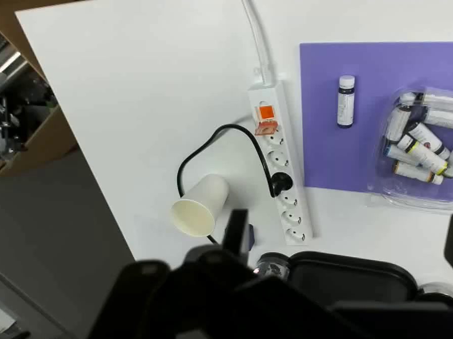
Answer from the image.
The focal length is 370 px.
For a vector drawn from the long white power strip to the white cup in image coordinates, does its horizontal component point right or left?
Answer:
left
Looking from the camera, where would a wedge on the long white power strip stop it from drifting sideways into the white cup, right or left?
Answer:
left
